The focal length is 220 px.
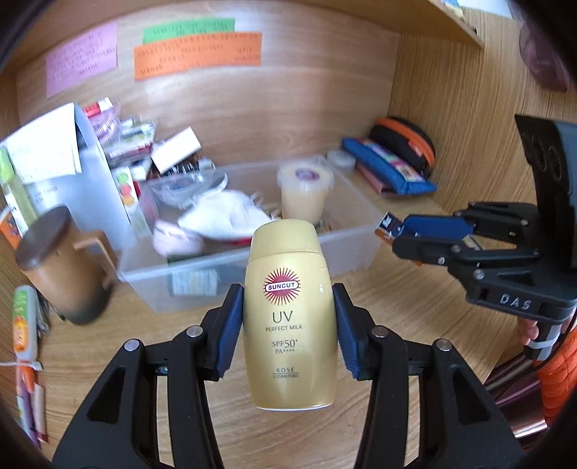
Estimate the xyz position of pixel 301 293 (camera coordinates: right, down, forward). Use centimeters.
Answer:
(0.6, 2.9, 10.5)

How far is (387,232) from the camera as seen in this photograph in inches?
6.18

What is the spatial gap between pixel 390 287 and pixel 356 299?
5.0cm

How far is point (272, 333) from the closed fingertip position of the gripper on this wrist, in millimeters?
36

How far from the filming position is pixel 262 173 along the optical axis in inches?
11.84

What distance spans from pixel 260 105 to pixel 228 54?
0.11m

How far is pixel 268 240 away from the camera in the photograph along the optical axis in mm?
131

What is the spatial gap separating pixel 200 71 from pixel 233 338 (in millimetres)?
366

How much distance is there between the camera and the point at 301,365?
0.283 ft

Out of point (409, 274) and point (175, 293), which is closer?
point (175, 293)

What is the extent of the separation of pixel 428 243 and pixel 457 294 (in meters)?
0.19

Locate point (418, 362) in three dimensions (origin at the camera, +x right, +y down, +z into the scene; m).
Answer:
(0.048, 0.048, 0.062)

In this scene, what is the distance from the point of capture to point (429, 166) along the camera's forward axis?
35.6 centimetres

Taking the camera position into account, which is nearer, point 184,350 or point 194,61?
point 184,350

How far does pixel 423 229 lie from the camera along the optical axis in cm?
15.6

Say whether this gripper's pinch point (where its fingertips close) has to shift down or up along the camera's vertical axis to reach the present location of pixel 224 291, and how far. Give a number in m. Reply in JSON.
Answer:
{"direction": "down", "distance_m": 0.021}

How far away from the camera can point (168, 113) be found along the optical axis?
28.4cm

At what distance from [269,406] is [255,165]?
0.27 m

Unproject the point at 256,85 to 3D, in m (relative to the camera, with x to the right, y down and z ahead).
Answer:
(-0.055, -0.253, 0.315)

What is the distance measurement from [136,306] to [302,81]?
43.5 cm

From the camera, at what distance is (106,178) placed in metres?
0.19

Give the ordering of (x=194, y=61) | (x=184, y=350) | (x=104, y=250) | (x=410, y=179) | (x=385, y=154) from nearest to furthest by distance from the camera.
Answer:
(x=184, y=350), (x=104, y=250), (x=194, y=61), (x=410, y=179), (x=385, y=154)

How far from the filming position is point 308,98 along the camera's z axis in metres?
0.37

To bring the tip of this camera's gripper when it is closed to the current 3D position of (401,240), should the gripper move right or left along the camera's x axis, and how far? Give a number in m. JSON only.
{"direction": "right", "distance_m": 0.080}

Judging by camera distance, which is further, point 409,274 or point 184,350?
point 409,274

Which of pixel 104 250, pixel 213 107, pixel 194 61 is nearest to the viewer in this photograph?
pixel 104 250

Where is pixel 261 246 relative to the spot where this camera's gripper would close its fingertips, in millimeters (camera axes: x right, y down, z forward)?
(-16, -27, 1)
